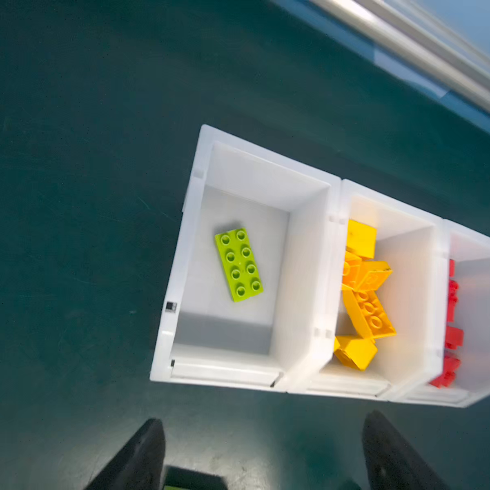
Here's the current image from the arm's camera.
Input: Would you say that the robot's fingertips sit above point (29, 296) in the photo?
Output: no
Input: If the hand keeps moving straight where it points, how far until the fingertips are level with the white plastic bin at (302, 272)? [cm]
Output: 15.4
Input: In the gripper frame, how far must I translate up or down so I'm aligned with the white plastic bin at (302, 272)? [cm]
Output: down by 2.4
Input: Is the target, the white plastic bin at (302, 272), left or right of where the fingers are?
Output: right
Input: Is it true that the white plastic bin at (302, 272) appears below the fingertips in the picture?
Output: no
